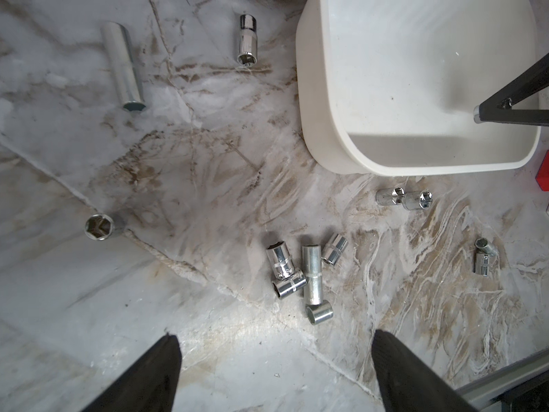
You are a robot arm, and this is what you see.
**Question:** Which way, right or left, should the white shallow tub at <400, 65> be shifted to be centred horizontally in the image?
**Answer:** Left

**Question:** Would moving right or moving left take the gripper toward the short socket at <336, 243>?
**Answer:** Right

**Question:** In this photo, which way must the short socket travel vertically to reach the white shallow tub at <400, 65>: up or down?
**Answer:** Up

